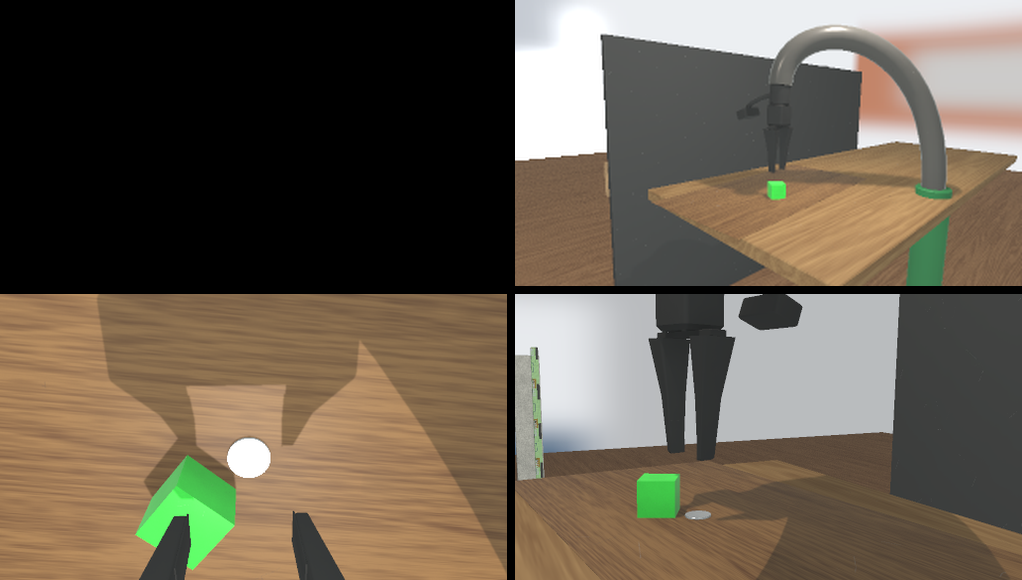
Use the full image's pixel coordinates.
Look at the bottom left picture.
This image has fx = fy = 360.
Say the depth of the coin at <248, 457>.
Answer: I'd estimate 210 mm.
Depth check: which is nearer the camera, the surface at <44, 578> or the block at <195, 500>?
Answer: The block at <195, 500> is closer.
distance from the block at <195, 500> to the surface at <218, 487>?
Answer: Just about 28 mm.
Which is nearer to us in this shot, the surface at <351, 574> or the surface at <39, 413>?
Answer: The closer one is the surface at <39, 413>.
Say the depth of the surface at <450, 538>.
Answer: Its depth is about 237 mm.
Guess how far the surface at <402, 360> is from the lens.
Answer: Depth: 193 mm.
What's the z-distance of the surface at <30, 353> from the camera?
Answer: 187 mm or so.
How far from the camera would you say the surface at <218, 487> is?
Answer: Depth: 206 mm.
